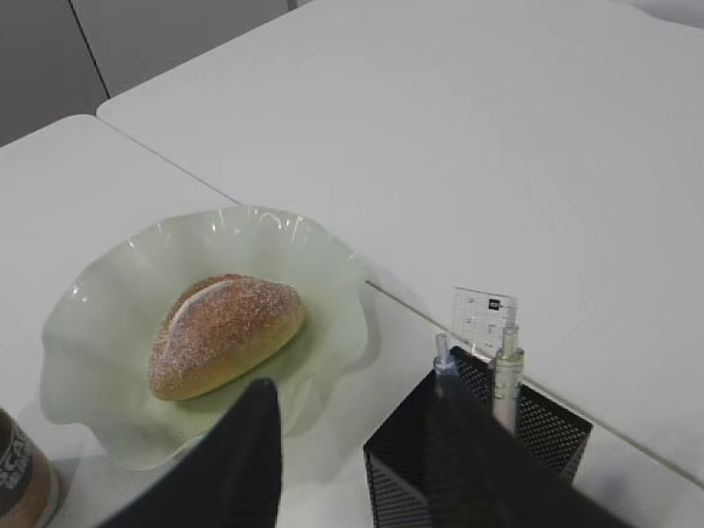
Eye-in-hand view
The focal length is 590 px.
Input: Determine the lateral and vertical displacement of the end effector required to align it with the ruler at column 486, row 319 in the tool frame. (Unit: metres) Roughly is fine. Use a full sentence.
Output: To center the ruler at column 486, row 319 on the tool axis, the gripper moves 0.07 m right and 0.06 m down.
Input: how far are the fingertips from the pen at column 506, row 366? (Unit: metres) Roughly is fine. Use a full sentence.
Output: Measured at the fingertips, my distance to the pen at column 506, row 366 is 0.14 m.
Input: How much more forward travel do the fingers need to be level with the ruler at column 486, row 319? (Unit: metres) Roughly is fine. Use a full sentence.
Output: The forward offset of the ruler at column 486, row 319 from the gripper's fingertips along the gripper's axis is 0.14 m.
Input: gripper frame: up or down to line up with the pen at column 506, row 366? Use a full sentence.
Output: In the gripper frame, pointing straight at the pen at column 506, row 366 requires the gripper to move down.
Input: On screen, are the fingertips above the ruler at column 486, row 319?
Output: No.
